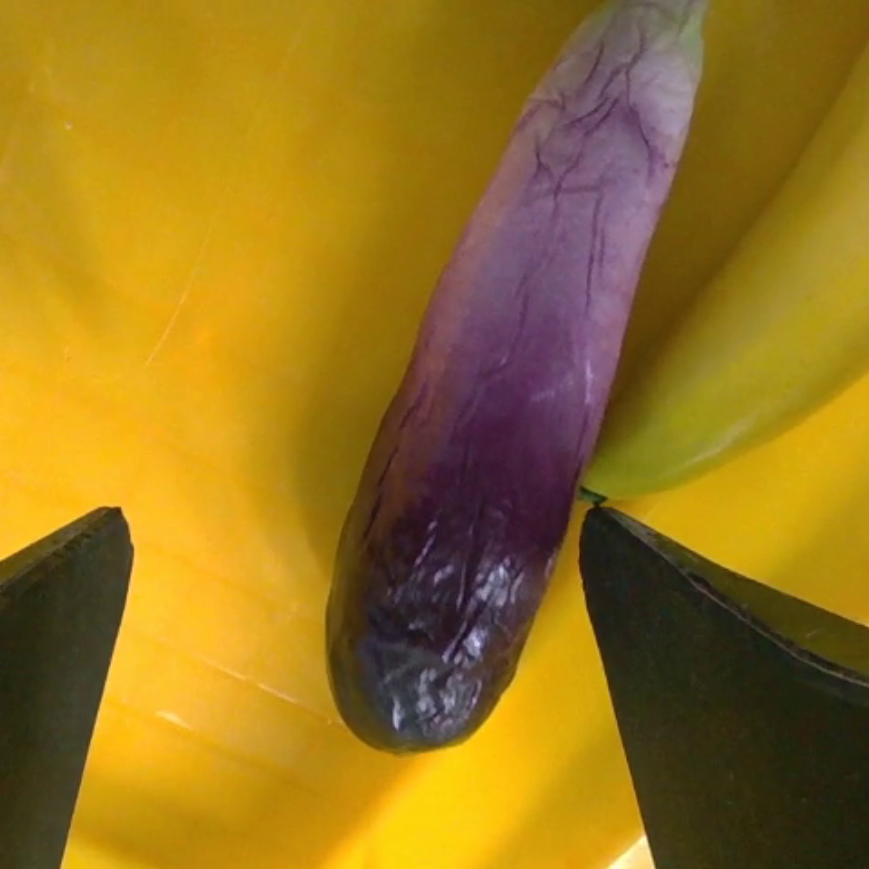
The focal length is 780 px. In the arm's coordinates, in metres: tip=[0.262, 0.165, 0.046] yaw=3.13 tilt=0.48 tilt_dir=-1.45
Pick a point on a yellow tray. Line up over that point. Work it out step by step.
Yellow tray: at (17, 248)
Going straight down, the gripper lands at: (357, 511)
Error right in the image ~ -0.072 m
Error up in the image ~ 0.047 m
Image right, in the arm's axes = (cos(yaw), sin(yaw)) = (cos(3.13), sin(3.13)) = (-1.000, 0.012)
Image up, in the arm's axes = (-sin(yaw), cos(yaw)) = (-0.012, -1.000)
Move = error right * image right + error up * image up = -0.072 * (-1.000, 0.012) + 0.047 * (-0.012, -1.000) = (0.071, -0.048) m
Goal = tip + move = (0.262, 0.165) + (0.071, -0.048) = (0.333, 0.117) m
Length of the move = sqrt(0.071**2 + (-0.048)**2) = 0.086 m
Already lined up (within 0.02 m)? 0.086 >= 0.02, so no
